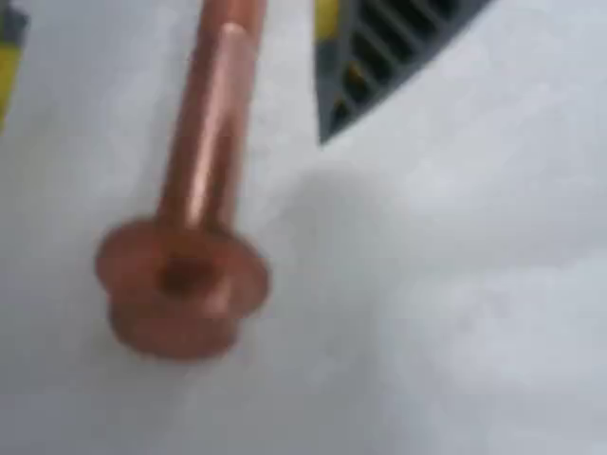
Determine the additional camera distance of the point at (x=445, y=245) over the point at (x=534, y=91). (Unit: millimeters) 20 mm
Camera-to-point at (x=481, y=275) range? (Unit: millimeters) 144 mm
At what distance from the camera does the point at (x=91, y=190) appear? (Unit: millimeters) 132 mm
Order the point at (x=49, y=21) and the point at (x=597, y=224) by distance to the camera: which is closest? The point at (x=49, y=21)
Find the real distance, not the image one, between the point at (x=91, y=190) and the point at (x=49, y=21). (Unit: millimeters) 47 mm
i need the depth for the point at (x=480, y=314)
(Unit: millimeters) 151 mm
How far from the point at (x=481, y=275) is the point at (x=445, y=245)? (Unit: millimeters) 18 mm
